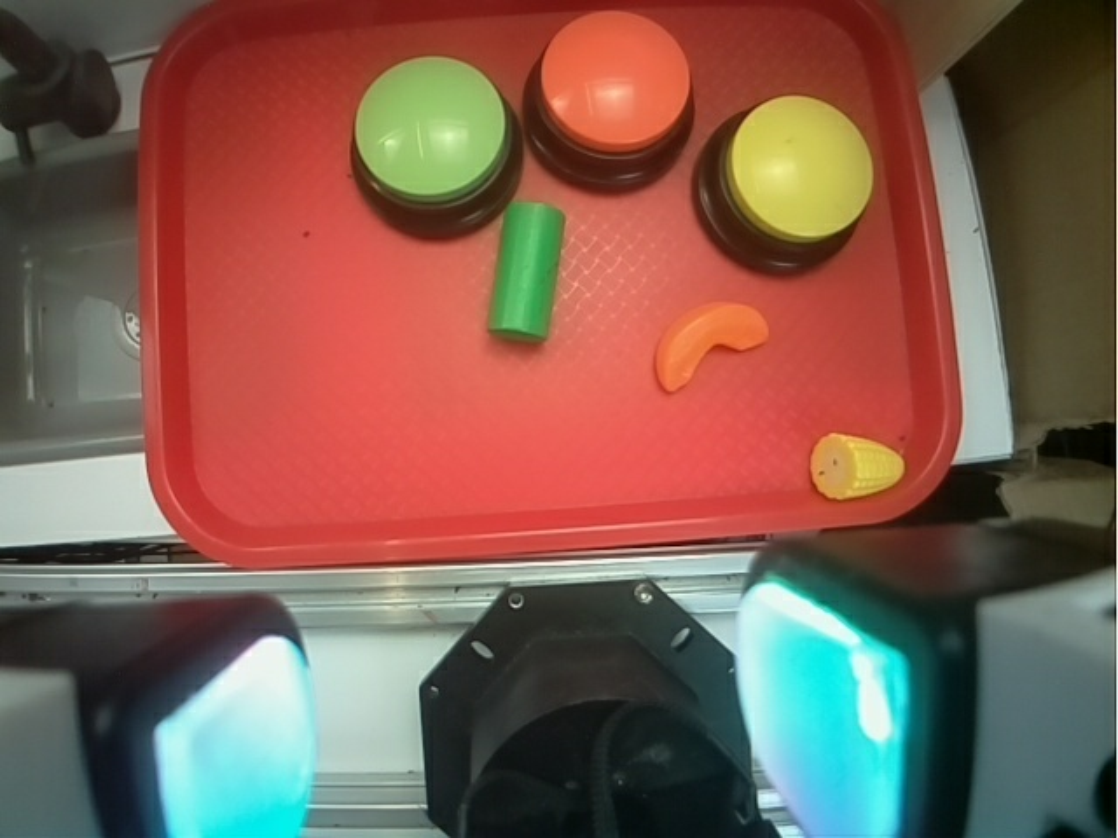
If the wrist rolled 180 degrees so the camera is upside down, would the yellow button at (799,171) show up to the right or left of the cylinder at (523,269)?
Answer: left
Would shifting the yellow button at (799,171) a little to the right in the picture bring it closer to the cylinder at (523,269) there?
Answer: no
